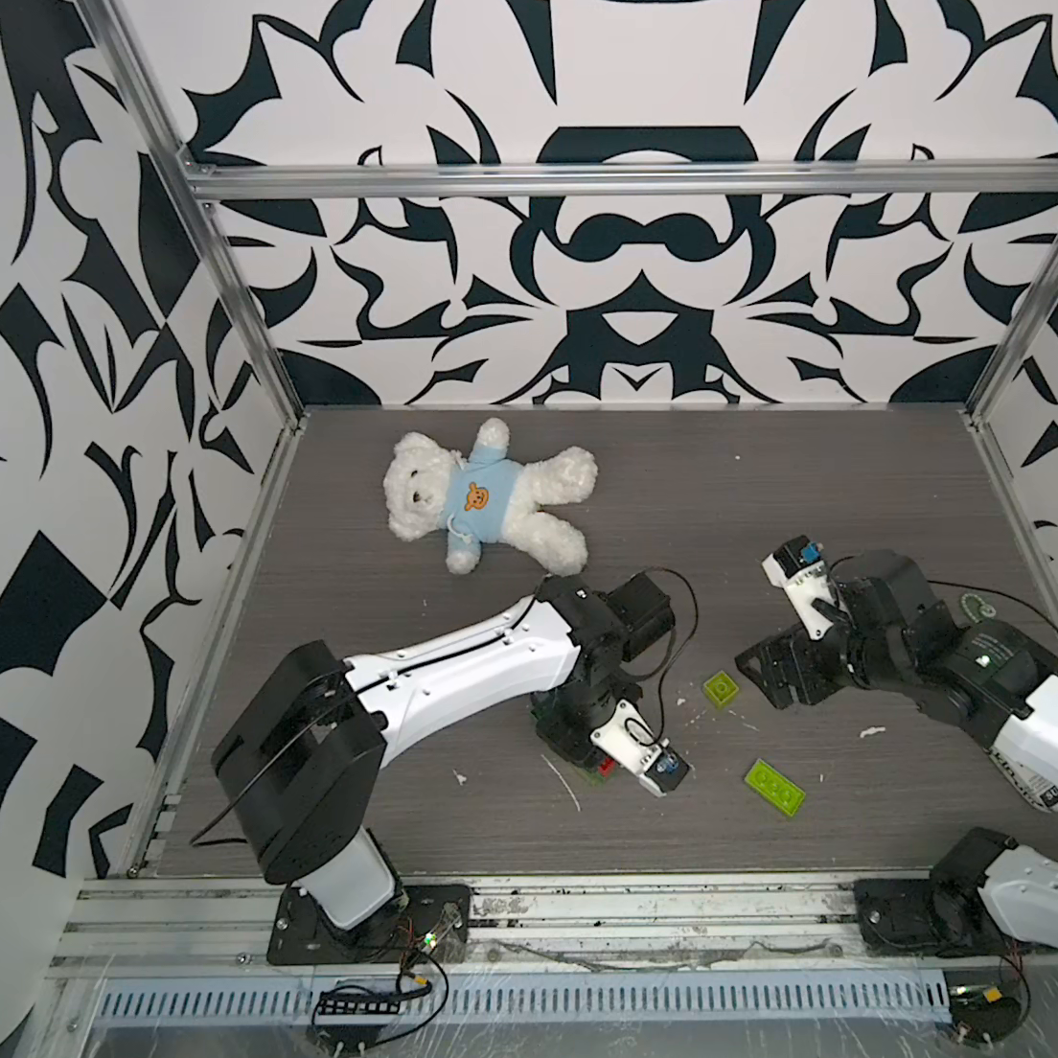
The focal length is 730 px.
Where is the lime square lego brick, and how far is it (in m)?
(721, 688), 0.902 m
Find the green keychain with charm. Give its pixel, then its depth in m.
(975, 609), 0.998 m
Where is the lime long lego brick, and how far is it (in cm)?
(770, 784), 84.2 cm
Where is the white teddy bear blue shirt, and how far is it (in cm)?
(473, 498), 100.9 cm
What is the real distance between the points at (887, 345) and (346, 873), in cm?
104.8
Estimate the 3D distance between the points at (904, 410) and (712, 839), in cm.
78.8
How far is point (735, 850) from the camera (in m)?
0.81
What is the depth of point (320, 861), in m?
0.48
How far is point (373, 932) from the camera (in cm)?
64.4
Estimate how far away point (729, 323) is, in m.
1.15
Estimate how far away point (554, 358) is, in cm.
119.6
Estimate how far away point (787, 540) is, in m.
0.69
